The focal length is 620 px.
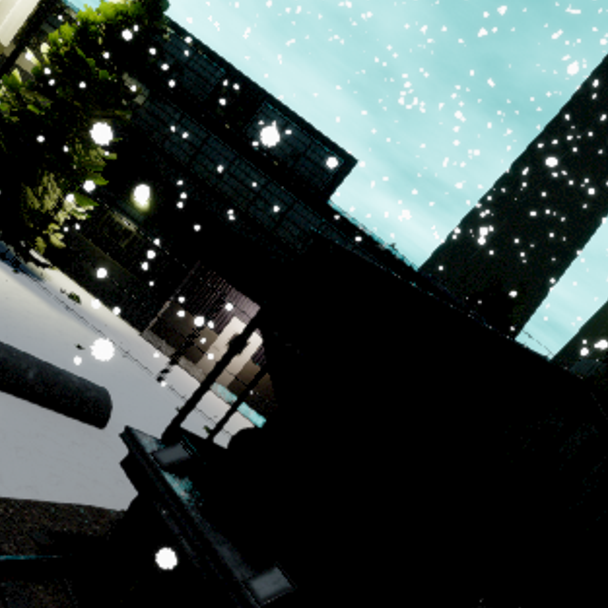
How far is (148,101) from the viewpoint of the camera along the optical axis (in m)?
22.0

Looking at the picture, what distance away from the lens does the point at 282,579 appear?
5115mm

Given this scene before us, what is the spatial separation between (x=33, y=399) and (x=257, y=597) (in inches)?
235

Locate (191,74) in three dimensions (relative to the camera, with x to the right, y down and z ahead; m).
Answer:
(-4.75, -9.33, 25.11)

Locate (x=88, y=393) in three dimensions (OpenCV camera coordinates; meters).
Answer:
(-3.80, 1.57, 10.33)

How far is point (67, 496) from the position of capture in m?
7.58

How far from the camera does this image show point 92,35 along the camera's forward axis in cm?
1811

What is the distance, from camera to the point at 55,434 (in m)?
8.96

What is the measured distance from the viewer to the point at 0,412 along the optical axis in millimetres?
8214

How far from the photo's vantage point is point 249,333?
6778 millimetres

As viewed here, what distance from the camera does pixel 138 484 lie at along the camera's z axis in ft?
20.1

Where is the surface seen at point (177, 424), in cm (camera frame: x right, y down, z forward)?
(-143, 134, 671)

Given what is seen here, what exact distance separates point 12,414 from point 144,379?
785 cm

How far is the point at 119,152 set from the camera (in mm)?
21795

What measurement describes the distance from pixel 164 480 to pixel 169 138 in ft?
60.4

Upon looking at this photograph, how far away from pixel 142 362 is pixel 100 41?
9459 mm
